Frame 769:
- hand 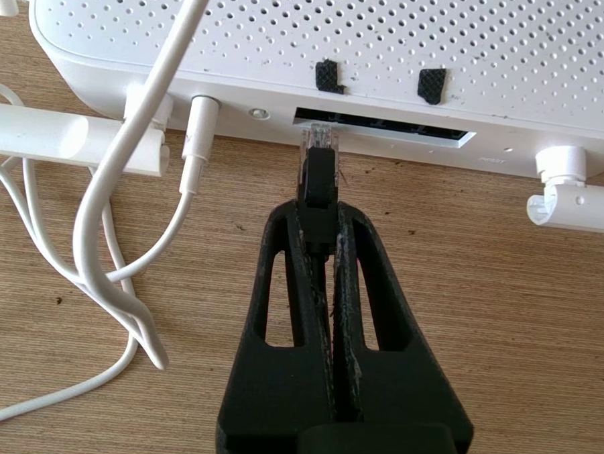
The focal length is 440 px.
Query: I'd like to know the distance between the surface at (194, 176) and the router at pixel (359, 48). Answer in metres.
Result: about 0.059 meters
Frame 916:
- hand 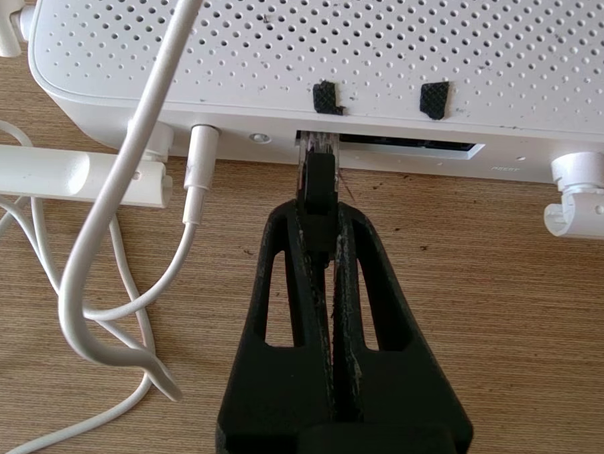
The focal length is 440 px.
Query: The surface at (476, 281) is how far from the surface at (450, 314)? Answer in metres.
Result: about 0.014 meters
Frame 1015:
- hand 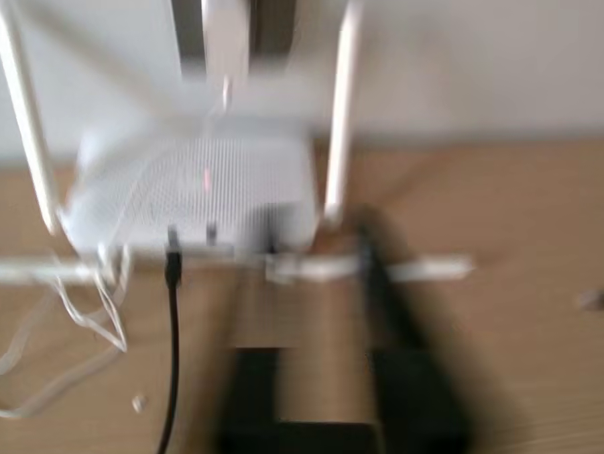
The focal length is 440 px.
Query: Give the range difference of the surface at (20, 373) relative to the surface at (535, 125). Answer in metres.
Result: about -0.144 meters
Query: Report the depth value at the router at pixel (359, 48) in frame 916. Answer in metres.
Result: about 0.123 meters
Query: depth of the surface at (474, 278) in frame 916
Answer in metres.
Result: about 0.146 meters
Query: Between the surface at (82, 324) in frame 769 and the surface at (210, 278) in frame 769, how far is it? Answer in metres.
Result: about 0.041 meters
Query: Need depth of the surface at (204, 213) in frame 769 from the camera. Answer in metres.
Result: about 0.144 meters
